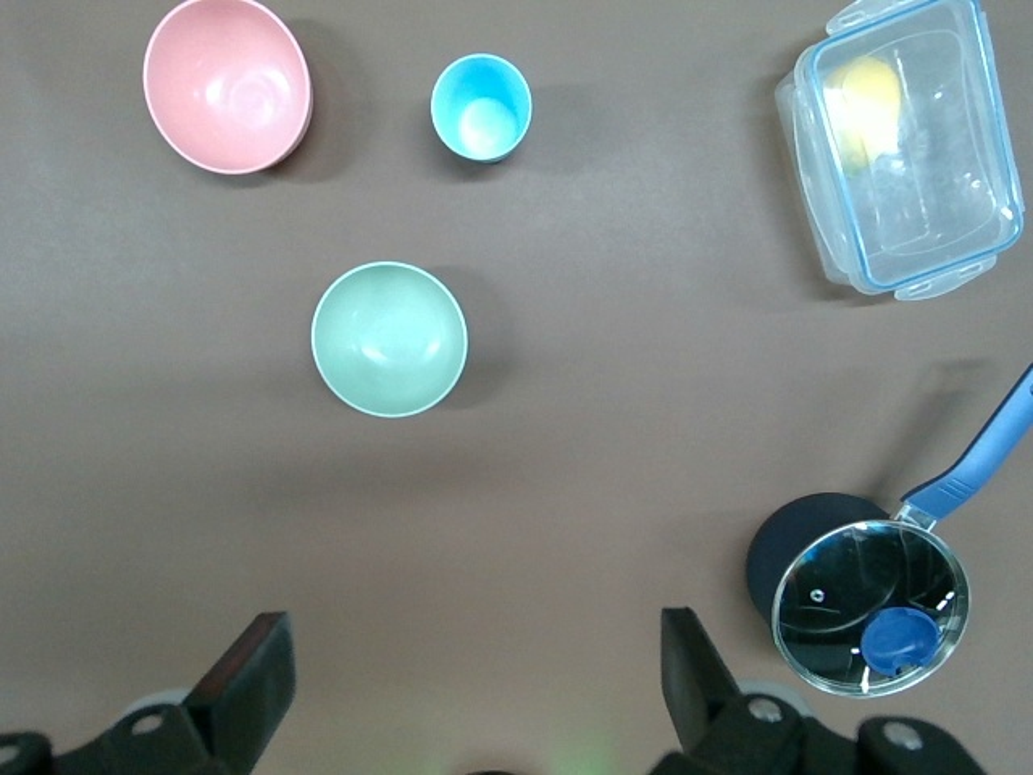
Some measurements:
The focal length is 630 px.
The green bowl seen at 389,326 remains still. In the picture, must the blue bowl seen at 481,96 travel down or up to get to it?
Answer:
down
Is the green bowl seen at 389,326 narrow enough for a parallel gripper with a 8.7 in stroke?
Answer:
yes
